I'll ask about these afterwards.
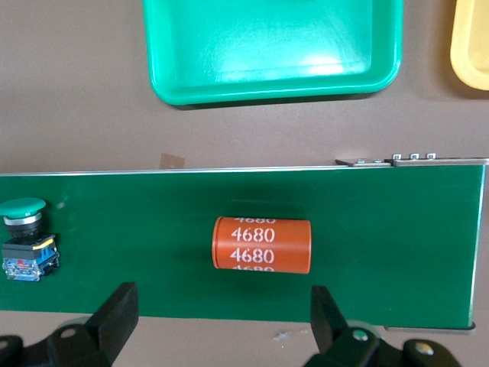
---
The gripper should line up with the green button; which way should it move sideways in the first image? Left.
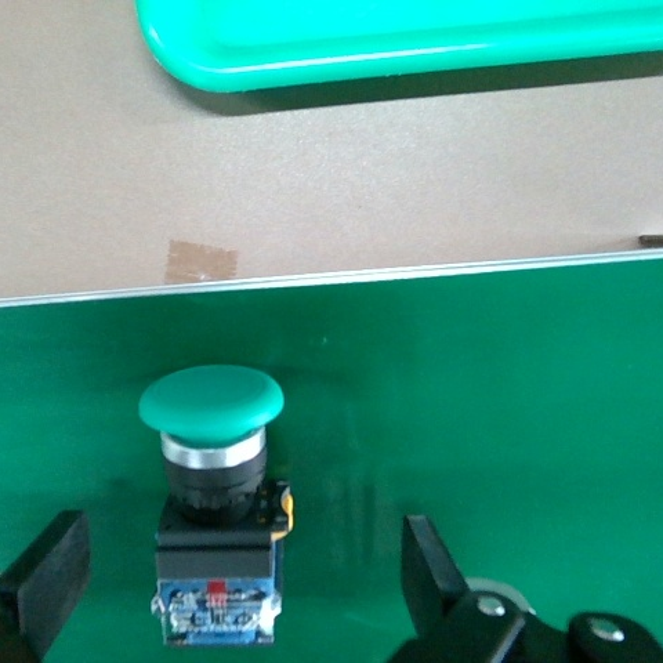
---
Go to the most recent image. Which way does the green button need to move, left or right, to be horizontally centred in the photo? Right.
